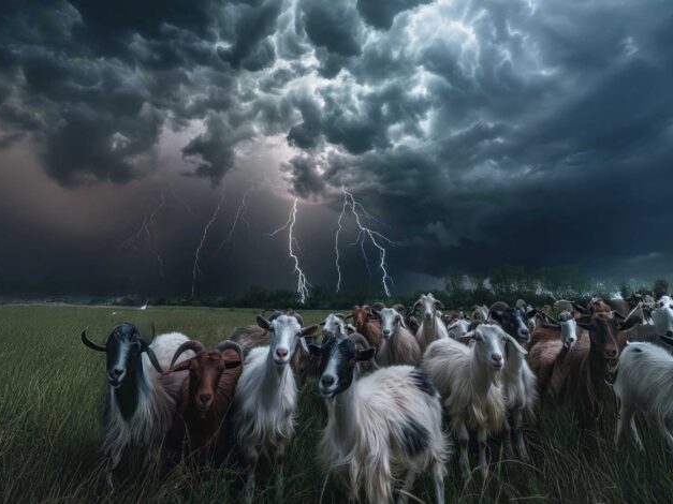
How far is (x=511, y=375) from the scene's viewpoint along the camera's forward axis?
6.73 metres

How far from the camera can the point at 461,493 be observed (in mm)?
5519

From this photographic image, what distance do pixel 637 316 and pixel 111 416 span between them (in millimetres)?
12335

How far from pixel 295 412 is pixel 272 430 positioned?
598mm

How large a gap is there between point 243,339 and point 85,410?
14.4ft

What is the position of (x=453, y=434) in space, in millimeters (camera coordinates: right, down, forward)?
(1884, 2939, 6475)

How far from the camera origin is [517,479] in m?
5.77

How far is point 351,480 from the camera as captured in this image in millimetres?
4787

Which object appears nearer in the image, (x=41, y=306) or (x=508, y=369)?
(x=508, y=369)

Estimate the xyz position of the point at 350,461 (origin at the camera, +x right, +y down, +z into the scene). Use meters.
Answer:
(0.18, 2.48, 4.83)

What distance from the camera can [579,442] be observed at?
6053mm

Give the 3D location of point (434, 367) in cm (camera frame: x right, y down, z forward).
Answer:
(186, 219, 765)

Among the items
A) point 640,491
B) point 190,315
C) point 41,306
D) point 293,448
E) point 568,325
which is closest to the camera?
point 640,491

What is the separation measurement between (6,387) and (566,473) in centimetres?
908

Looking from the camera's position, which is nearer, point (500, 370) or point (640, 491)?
point (640, 491)

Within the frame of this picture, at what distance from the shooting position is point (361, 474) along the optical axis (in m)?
4.84

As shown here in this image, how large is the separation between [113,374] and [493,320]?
6.90 metres

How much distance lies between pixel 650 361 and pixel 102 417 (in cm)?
762

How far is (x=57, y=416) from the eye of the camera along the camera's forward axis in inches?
264

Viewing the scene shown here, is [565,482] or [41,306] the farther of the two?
[41,306]

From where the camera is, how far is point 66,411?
696 cm

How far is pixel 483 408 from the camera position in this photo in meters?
6.27

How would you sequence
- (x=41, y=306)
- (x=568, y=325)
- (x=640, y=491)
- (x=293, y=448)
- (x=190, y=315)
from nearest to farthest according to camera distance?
(x=640, y=491) < (x=293, y=448) < (x=568, y=325) < (x=190, y=315) < (x=41, y=306)
